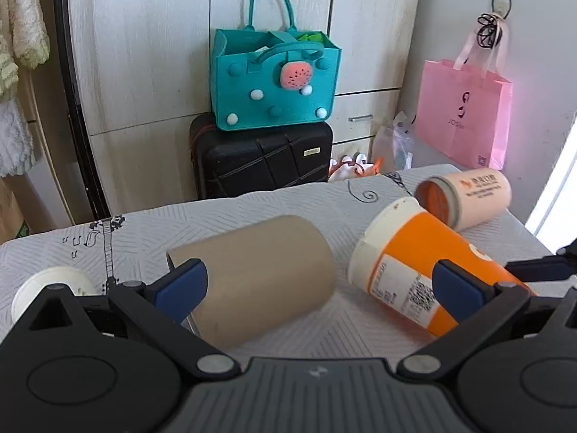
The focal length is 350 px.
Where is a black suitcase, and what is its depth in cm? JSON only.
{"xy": [234, 164], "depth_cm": 79.5}
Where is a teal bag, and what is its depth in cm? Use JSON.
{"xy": [268, 79], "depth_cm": 74.2}
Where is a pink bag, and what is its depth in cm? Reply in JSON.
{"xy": [465, 102], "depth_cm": 91.0}
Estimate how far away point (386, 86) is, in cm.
119.9
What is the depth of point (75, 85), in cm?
69.6
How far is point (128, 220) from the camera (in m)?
0.309
